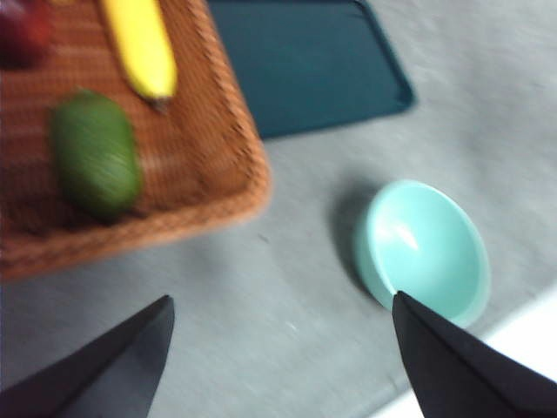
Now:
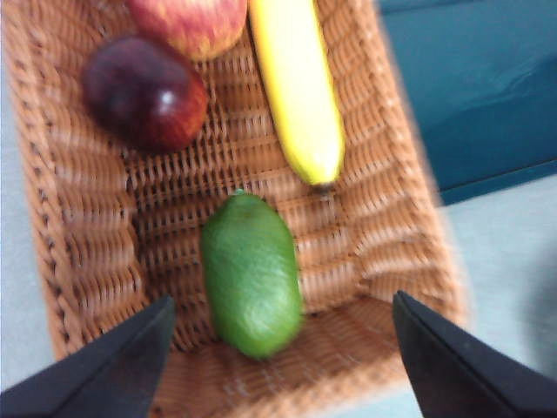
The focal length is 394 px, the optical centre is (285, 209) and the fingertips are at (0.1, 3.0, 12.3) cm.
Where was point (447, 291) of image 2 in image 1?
[255, 164]
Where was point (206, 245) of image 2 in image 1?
[57, 118]
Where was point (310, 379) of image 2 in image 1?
[156, 213]
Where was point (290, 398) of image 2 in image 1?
[143, 222]
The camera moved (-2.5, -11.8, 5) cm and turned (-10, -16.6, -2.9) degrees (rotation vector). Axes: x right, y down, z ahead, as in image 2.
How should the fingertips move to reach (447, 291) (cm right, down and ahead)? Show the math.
Same point in image 1: (255, 164)
Lens distortion: small
Without the rotation = (255, 164) rotated by (10, 16.6, 2.9) degrees = (376, 91)
Parallax in y = 91 - 291 = -200 px
Pixels from centre = 91 - 209 = -118 px
Depth = (focal length × move down - pixels from centre × move ahead) / parallax = (394 × (-11.8) - (-118) × 5) / (-200) = (-4649.2 - (-590)) / (-200) = -4059.2 / (-200) = 20.3 cm
Right of the camera = (x - centre x) × depth / focal length = (447 - 285) × 20.3 / 394 = 8.3 cm
Down from the camera = (y - centre y) × depth / focal length = (291 - 209) × 20.3 / 394 = 4.2 cm
Offset = (right, down, depth) - fingertips = (8.3, 4.2, 20.3) - (0.1, 3.0, 12.3) = (8.2, 1.2, 8.0) cm
Between the fingers? no
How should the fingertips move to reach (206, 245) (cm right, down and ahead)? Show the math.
Same point in image 1: (57, 118)
Lens distortion: small
Without the rotation = (57, 118) rotated by (10, 16.6, 2.9) degrees = (189, 48)
Parallax in y = 48 - 245 = -197 px
Pixels from centre = 48 - 209 = -161 px
Depth = (focal length × move down - pixels from centre × move ahead) / parallax = (394 × (-11.8) - (-161) × 5) / (-197) = (-4649.2 - (-805)) / (-197) = -3844.2 / (-197) = 19.5 cm
Right of the camera = (x - centre x) × depth / focal length = (206 - 285) × 19.5 / 394 = -3.9 cm
Down from the camera = (y - centre y) × depth / focal length = (245 - 209) × 19.5 / 394 = 1.8 cm
Offset = (right, down, depth) - fingertips = (-3.9, 1.8, 19.5) - (0.1, 3.0, 12.3) = (-4.0, -1.2, 7.2) cm
Between the fingers? no
